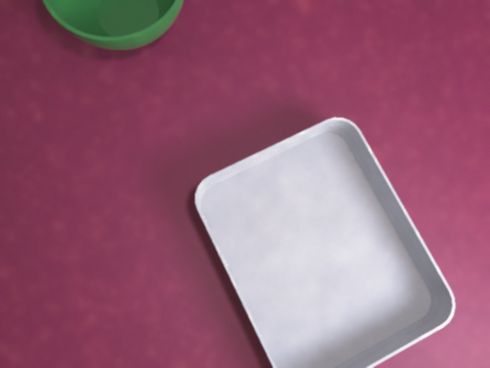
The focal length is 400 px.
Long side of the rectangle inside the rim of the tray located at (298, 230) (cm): 22.5
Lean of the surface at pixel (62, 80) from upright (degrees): 90
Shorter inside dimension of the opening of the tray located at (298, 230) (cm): 18.1
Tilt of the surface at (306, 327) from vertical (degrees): 90
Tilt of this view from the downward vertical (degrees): 11
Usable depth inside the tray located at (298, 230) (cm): 4.2
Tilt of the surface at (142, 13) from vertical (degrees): 90
